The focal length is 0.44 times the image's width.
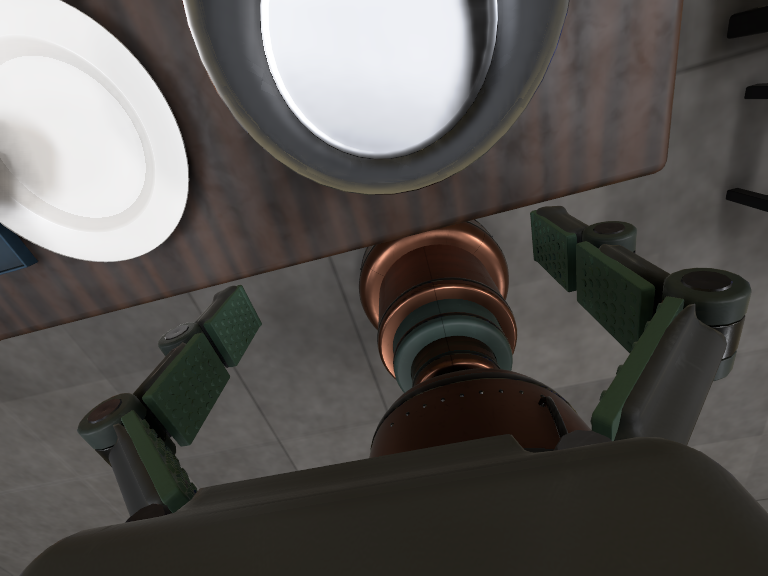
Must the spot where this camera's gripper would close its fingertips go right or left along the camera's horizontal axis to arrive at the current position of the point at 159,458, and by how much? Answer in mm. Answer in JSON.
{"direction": "left", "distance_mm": 54}

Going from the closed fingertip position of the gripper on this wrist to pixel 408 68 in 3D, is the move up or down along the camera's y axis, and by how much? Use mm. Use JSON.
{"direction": "up", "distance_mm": 220}

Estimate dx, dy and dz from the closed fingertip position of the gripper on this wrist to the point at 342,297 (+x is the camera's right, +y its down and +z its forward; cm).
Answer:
(-16.8, 4.6, 125.3)

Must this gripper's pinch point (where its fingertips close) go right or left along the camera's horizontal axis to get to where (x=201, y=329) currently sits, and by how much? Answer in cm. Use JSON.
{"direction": "left", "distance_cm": 7.7}

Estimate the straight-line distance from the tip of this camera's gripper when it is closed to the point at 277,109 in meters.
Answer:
0.26

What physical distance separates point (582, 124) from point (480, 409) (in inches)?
14.99

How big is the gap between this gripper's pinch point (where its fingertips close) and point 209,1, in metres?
0.24

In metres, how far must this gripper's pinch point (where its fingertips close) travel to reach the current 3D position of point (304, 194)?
0.30

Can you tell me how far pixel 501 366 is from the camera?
0.86 m

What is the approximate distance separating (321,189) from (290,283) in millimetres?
1013

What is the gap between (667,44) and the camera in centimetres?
36.0

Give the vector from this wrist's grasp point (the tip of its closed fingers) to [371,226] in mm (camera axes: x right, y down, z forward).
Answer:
(-16, -71, 282)

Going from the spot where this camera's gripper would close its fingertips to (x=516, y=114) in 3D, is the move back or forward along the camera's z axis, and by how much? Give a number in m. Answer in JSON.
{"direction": "forward", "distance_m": 0.086}

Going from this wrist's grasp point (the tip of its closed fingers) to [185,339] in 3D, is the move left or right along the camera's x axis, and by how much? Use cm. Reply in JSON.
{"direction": "left", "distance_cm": 7.7}

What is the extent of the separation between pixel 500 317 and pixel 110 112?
2.757 ft

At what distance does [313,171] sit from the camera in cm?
27.9

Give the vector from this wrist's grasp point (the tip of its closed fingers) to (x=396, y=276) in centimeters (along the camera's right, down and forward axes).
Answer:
(3.6, -2.6, 86.3)

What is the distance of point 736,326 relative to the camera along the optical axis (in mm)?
82

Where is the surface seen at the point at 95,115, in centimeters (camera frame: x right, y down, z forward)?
(-31.7, -18.9, 38.8)

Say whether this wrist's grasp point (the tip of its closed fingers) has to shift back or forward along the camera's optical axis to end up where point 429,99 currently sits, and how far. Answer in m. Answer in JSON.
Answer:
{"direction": "forward", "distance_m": 0.210}
